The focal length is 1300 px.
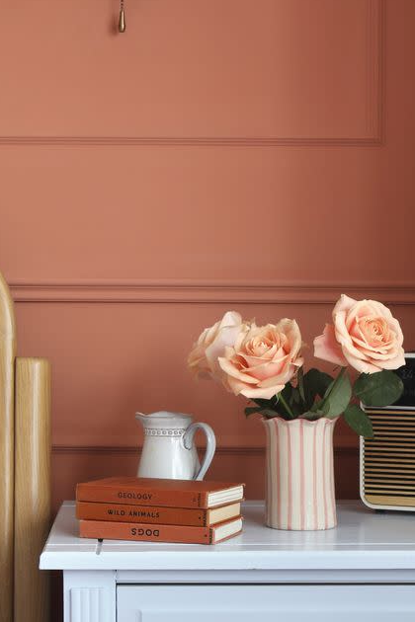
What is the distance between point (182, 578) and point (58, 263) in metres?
0.62

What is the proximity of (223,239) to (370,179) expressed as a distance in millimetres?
260

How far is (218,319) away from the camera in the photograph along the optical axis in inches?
84.6

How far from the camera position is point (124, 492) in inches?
70.1

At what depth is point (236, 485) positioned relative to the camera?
1.82 metres

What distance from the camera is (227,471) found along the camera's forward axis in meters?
2.13

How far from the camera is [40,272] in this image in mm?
2120

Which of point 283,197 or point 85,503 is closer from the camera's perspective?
point 85,503

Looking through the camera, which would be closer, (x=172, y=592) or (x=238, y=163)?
(x=172, y=592)

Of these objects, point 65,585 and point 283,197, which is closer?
point 65,585

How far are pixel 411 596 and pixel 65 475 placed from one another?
666mm

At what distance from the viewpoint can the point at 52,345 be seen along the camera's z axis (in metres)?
2.13

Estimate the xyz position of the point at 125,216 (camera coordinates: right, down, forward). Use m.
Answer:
(-0.13, -0.15, 2.12)

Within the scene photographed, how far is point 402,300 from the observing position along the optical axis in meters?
2.13

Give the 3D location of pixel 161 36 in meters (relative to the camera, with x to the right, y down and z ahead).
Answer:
(-0.08, -0.45, 2.10)

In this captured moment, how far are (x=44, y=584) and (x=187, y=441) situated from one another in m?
0.31

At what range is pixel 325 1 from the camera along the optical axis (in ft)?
6.92

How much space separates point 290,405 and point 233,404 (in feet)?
0.92

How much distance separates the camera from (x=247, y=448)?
2.12 m

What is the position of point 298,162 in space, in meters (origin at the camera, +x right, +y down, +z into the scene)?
(0.15, -0.24, 2.12)

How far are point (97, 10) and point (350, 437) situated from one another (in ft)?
2.66
